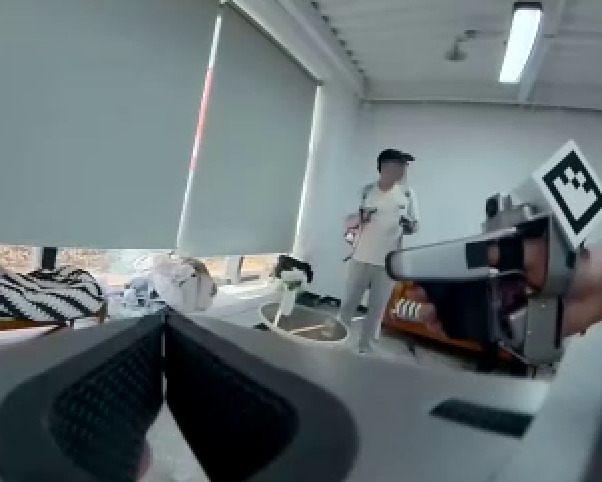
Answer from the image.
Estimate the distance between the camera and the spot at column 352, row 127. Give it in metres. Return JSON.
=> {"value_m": 3.79}
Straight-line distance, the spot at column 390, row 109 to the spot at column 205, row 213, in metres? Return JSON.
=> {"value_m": 3.00}
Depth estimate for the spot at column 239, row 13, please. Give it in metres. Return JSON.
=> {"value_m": 1.83}
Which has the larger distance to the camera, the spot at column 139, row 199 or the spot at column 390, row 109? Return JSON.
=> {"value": "spot at column 390, row 109"}
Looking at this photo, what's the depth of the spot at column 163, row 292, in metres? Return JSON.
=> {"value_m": 1.68}
